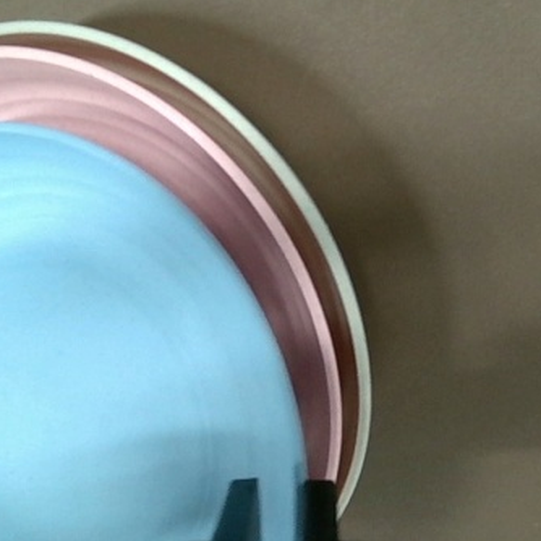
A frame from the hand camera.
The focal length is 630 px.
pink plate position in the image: (122, 99)
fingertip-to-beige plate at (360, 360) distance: 49 mm
